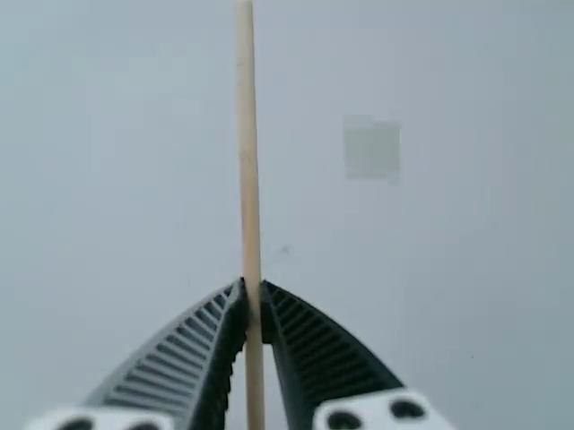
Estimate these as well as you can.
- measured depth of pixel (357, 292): 39 centimetres.
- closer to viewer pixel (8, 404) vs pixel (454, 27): Pixel (8, 404).
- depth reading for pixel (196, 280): 36 centimetres.
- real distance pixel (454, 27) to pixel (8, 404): 51 centimetres.
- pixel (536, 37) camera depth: 40 centimetres.
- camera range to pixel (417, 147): 39 centimetres.
